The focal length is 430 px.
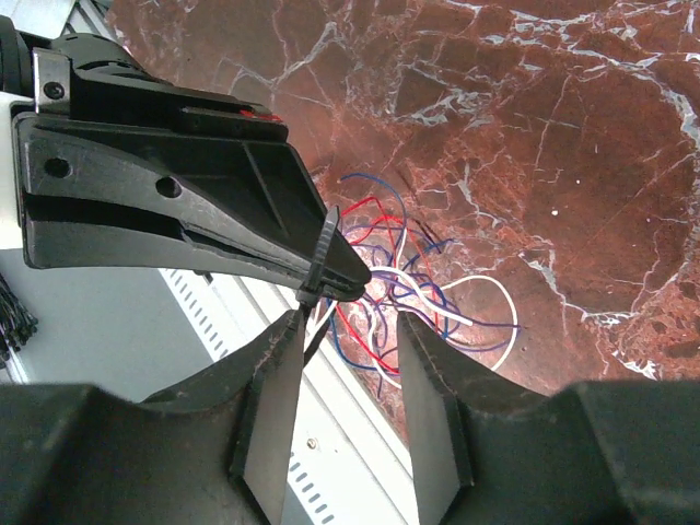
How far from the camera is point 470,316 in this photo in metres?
0.325

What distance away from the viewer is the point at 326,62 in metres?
0.377

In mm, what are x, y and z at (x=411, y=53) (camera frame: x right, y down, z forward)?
(47, -169, 340)

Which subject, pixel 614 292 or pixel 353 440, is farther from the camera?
pixel 353 440

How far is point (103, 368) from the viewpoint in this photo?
54.7 cm

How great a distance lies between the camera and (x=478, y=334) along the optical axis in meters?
0.323

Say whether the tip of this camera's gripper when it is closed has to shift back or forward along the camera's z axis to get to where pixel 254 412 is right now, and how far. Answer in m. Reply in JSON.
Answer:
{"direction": "back", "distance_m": 0.075}

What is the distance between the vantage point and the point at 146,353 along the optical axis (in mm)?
504

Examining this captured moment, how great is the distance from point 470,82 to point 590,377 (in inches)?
8.92

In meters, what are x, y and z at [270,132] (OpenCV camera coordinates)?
(-0.036, -0.059, 0.189)

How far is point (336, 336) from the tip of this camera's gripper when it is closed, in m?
0.238

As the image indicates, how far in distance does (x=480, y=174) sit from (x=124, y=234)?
248mm

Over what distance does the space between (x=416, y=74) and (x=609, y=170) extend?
16.0 centimetres

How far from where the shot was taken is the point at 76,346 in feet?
1.887

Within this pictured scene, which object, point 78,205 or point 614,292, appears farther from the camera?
point 614,292

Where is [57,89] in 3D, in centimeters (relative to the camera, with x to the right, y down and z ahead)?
(-9.8, -5.8, 14.0)

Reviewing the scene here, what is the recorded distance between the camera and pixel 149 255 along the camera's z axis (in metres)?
0.162

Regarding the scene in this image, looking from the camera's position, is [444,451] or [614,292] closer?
[444,451]

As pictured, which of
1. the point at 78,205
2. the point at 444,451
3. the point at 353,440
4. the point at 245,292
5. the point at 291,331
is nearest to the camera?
the point at 444,451

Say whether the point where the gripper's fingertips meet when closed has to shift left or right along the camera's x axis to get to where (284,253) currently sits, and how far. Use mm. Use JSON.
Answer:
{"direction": "left", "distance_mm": 19}

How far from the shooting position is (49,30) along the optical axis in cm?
57.6

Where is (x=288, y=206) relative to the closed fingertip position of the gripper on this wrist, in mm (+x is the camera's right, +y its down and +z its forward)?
(-21, -43, 31)

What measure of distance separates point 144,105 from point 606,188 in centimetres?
27.3

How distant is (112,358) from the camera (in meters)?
0.537

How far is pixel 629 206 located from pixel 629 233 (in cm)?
1.8

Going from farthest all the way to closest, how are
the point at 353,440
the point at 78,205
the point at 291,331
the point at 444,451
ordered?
the point at 353,440 → the point at 78,205 → the point at 291,331 → the point at 444,451
